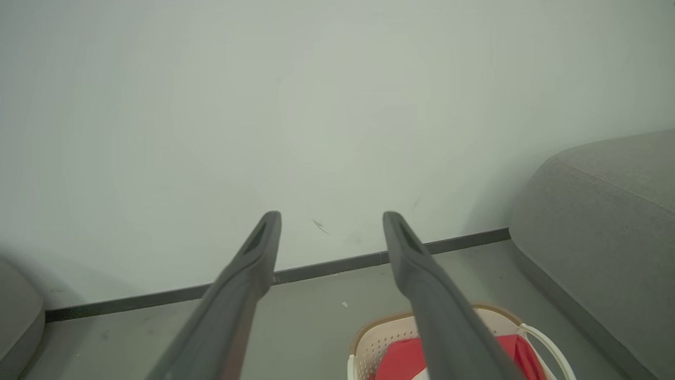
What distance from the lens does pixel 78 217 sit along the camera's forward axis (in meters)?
0.576

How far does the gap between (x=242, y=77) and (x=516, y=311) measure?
78.3cm

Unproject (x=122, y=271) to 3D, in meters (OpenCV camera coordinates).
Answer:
(-0.562, 0.235, 0.660)

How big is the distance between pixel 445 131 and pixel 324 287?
505 millimetres

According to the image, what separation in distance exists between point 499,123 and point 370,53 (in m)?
0.352

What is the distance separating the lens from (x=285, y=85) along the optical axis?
0.506 metres

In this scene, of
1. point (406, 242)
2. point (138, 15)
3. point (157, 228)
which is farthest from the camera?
point (157, 228)

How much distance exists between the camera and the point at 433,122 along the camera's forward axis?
0.578m

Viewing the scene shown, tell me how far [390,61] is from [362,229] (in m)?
0.414

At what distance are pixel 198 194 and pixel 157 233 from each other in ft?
0.512

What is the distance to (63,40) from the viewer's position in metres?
0.420

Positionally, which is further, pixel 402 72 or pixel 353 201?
pixel 353 201

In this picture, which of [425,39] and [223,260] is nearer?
[425,39]

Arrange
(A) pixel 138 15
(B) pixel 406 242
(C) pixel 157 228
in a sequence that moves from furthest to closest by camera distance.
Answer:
1. (C) pixel 157 228
2. (A) pixel 138 15
3. (B) pixel 406 242

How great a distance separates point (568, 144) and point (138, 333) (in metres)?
1.194

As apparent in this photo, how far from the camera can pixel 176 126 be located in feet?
1.691

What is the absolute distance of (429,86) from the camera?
0.538m

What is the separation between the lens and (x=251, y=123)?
1.745ft

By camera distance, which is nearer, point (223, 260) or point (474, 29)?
point (474, 29)

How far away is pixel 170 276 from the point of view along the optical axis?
686mm

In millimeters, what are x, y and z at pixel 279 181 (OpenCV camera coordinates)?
(-129, -3, 600)

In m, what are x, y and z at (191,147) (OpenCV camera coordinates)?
(-0.303, -0.073, 0.538)

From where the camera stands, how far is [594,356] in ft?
1.538
